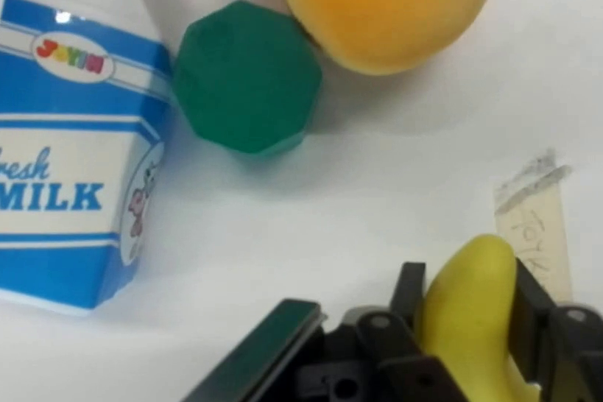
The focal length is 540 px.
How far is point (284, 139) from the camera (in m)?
0.15
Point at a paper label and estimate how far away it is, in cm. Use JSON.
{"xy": [537, 234], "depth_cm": 19.7}
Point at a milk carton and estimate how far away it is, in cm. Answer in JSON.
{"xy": [52, 166], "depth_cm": 14.0}
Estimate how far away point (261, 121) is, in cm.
14.6
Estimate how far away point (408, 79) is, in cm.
18.7
